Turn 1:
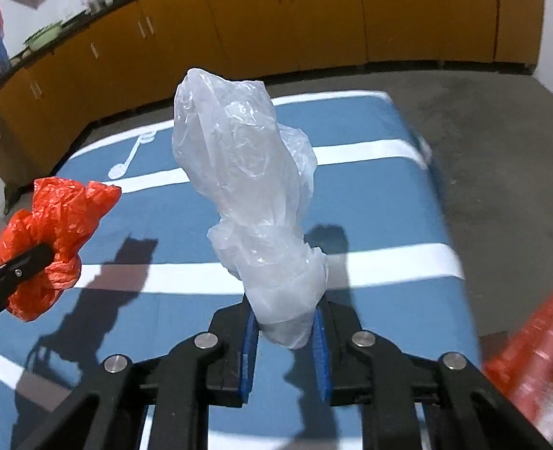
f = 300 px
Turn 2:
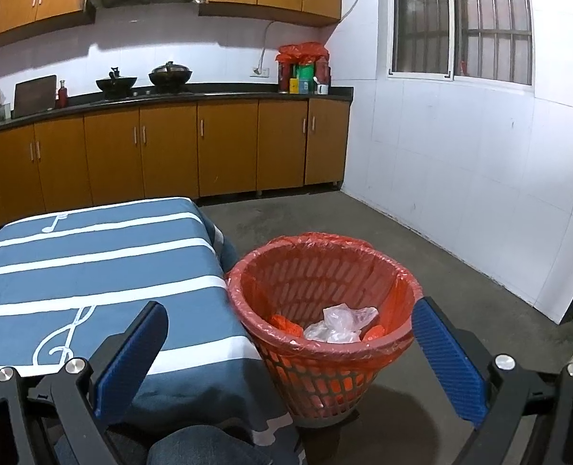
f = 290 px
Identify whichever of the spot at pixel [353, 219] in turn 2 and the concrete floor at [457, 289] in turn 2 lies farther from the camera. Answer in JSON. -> {"estimate": "spot at pixel [353, 219] in turn 2"}
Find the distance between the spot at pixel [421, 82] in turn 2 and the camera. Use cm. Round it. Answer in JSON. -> {"estimate_cm": 147}
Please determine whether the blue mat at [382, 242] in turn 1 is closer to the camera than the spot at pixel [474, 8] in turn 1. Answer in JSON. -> {"estimate": true}
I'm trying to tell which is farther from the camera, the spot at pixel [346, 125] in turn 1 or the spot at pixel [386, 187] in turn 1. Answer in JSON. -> {"estimate": "spot at pixel [346, 125] in turn 1"}
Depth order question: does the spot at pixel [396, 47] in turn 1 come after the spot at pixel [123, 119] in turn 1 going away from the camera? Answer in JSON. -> {"estimate": false}
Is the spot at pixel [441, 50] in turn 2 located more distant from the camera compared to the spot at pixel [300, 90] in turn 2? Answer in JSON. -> {"estimate": false}
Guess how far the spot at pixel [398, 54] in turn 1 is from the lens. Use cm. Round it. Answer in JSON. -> {"estimate_cm": 131}
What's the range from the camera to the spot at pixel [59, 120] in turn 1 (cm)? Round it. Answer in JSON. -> {"estimate_cm": 147}
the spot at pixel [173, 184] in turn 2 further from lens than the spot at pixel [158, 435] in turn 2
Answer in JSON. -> {"estimate": true}
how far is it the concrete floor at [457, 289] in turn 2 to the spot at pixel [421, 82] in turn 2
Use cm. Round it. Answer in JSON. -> {"estimate_cm": 121}
